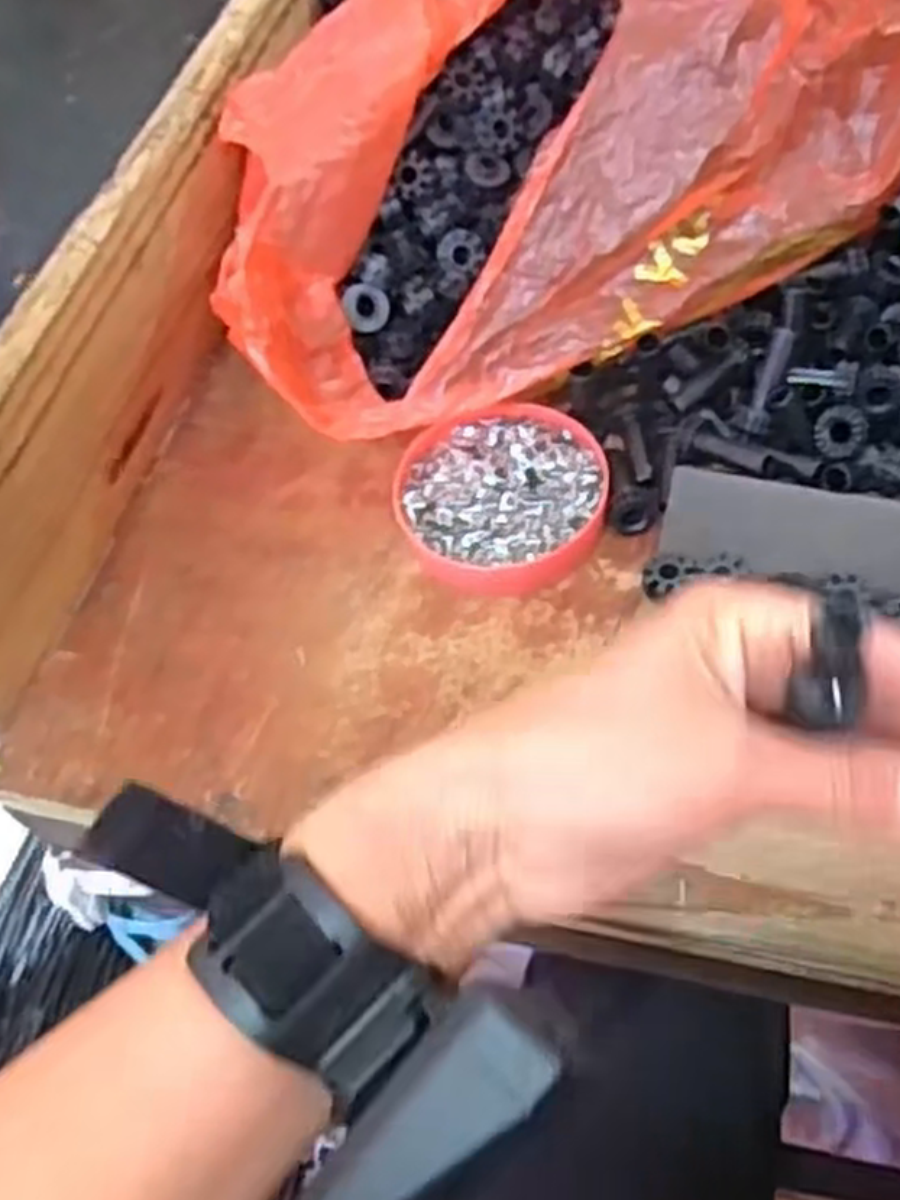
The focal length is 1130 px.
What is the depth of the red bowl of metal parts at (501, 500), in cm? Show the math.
Edges: (392, 496), (609, 496)
Actual span ~ 8.4 cm
Apparent span = 609 - 392 = 217 px
Depth = focal length * actual span / apparent span = 1130 * 8.4 / 217 = 43.7 cm
